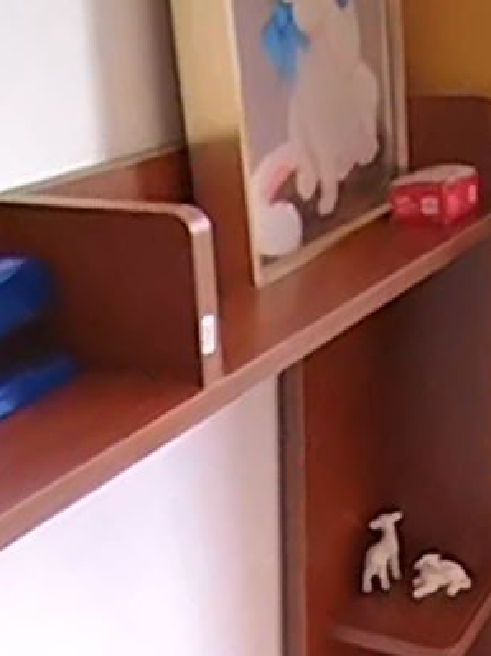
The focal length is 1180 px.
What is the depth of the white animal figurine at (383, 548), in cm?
88.3
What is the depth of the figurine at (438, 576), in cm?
86.9
